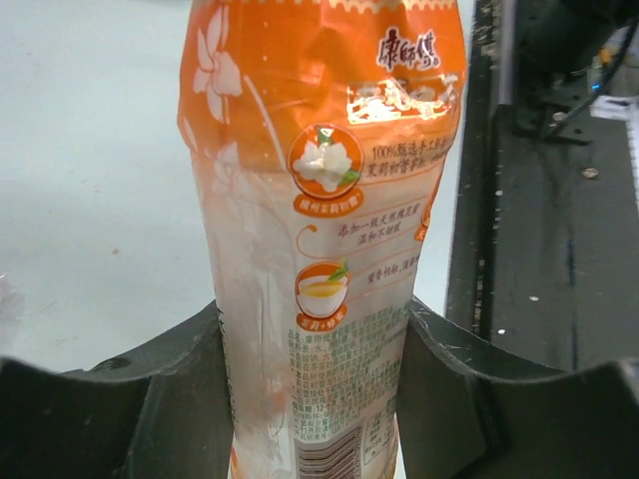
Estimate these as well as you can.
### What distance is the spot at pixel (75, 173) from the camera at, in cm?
31.5cm.

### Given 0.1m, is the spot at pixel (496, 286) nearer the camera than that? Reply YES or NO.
NO.

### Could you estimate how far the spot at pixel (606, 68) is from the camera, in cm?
37.6cm.

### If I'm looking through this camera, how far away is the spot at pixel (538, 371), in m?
0.066m.

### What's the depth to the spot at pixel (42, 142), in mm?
324mm.

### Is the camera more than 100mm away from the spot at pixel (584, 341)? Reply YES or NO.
YES.

